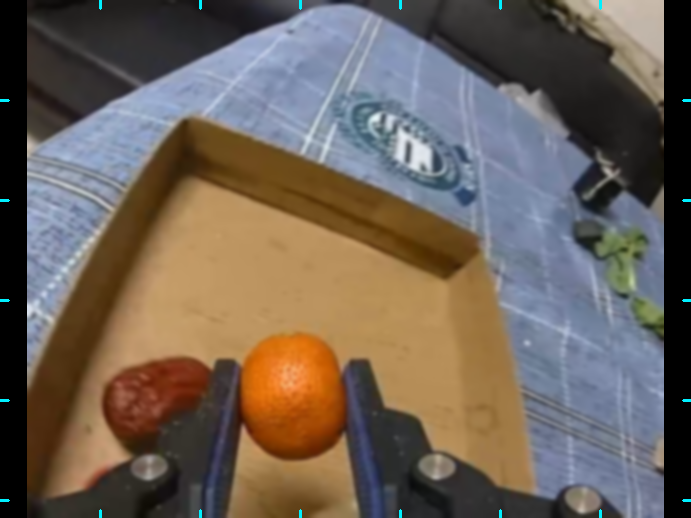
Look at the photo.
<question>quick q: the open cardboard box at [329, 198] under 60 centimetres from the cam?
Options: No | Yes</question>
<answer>Yes</answer>
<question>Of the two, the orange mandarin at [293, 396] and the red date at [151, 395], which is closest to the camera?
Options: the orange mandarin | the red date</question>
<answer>the orange mandarin</answer>
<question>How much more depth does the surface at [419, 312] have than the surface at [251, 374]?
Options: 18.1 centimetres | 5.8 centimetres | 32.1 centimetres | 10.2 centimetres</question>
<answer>18.1 centimetres</answer>
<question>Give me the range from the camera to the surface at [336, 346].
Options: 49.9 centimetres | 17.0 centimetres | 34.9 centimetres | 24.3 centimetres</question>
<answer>24.3 centimetres</answer>
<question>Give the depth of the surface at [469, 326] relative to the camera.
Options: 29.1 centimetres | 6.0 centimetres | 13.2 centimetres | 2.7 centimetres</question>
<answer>29.1 centimetres</answer>
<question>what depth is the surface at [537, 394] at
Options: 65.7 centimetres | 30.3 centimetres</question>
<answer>30.3 centimetres</answer>
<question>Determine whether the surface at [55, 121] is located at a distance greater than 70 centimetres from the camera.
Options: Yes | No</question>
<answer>Yes</answer>
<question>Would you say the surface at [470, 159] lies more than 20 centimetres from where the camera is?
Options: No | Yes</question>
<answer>Yes</answer>
